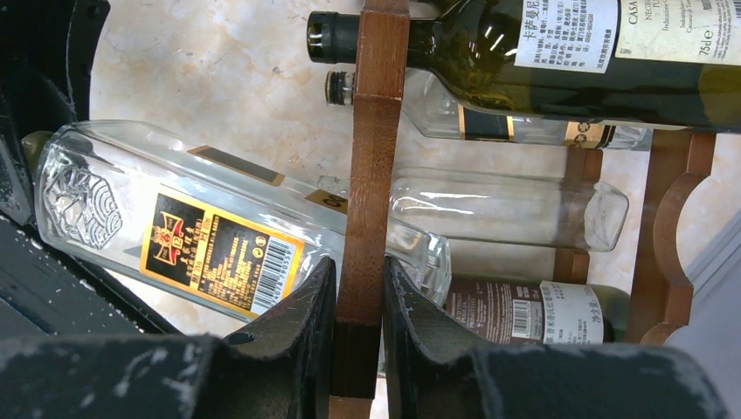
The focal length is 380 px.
**Question:** From the camera's view, if a tape measure were pulled out from the wine bottle at (132, 185) to reach the gripper, which way would it extend, right or left?
**Answer:** right

**Question:** To centre the wine rack at (680, 163) in the frame, would a left or right pan of the camera help?
**Answer:** right

**Question:** In 'from the camera, the wine bottle at (132, 185) is on the ___ of the black cap at (333, 28)', which option is incorrect, right or left?
**Answer:** right

